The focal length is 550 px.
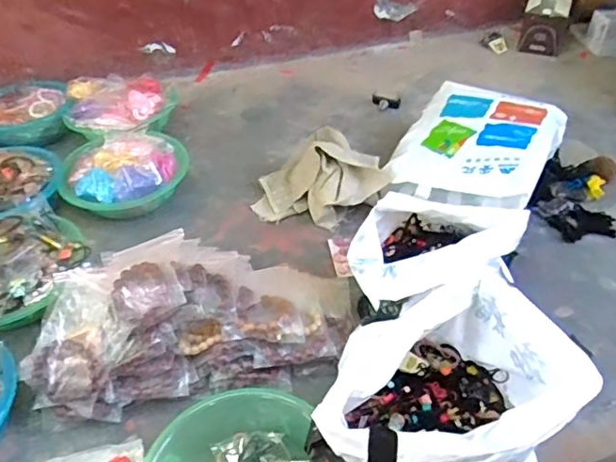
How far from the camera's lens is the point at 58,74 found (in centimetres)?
135.8

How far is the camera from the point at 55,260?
2.843 ft

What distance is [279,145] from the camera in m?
1.213

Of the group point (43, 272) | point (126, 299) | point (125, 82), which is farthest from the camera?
point (125, 82)

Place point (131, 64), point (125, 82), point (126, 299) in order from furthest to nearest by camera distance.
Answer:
point (131, 64) > point (125, 82) > point (126, 299)

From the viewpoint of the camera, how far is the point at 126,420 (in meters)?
0.733

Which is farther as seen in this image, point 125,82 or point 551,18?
point 551,18

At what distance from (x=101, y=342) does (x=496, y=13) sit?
4.932 ft

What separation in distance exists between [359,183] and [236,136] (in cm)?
36.6

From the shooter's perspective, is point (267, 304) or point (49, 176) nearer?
point (267, 304)

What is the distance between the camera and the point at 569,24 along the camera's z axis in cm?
163.2

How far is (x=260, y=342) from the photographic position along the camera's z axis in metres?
0.759

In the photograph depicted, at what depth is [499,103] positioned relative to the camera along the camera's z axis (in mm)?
1084

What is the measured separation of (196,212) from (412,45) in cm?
93.8

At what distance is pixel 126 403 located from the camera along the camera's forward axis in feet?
2.396

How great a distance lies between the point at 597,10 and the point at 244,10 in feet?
3.239

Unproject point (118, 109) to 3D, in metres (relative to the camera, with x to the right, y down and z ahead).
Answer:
(-0.397, -0.253, 1.146)

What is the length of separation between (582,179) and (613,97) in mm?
459

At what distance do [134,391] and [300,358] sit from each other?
0.226 meters

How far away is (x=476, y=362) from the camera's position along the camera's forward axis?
2.408ft

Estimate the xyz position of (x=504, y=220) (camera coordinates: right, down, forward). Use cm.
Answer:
(29.9, -1.6, 83.1)

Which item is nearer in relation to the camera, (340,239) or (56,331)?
(56,331)

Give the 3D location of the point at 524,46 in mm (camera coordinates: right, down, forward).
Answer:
(611, -521, 1549)
